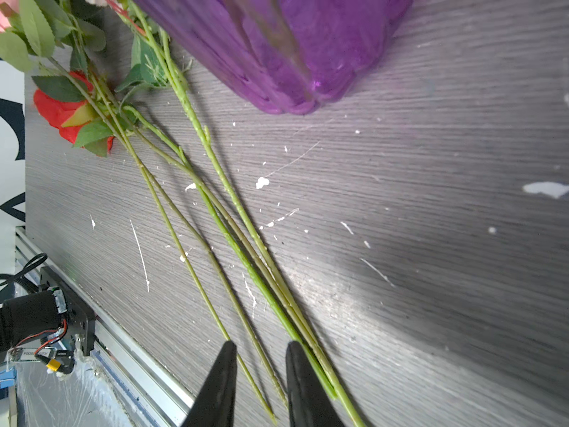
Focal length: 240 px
Would the centre of the photo get closer to the red rose at [56, 110] if the red rose at [56, 110] were nudged slightly rightward?
A. no
B. yes
B
Counting pixel rows from the top of the image, which of the red rose at [56, 110] or the green leaf at [9, 43] has the lower row index?
A. the green leaf
B. the red rose
A
